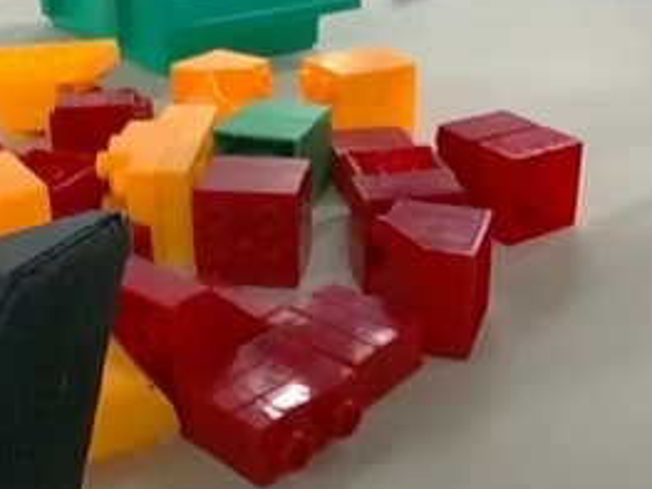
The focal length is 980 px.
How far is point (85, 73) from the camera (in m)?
0.446
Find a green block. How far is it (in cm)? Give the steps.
Position in the image: (273, 125)
Edge pixels: (237, 114), (330, 156)
Size in the image = √((330 − 237)² + (156 − 114)²) = 102 px
True size ≈ 4.0 cm
Depth = focal length × true size ÷ size in the image = 980 × 4.0 ÷ 102 = 38.4 cm
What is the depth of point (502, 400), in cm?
26.2
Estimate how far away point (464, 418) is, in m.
0.254
